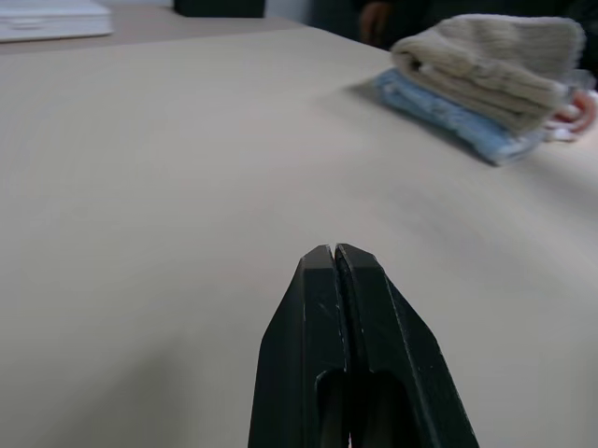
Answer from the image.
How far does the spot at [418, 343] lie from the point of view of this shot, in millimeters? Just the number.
64
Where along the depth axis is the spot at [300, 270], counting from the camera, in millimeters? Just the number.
77
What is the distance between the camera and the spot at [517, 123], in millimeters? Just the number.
328
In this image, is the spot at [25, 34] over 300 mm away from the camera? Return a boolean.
true
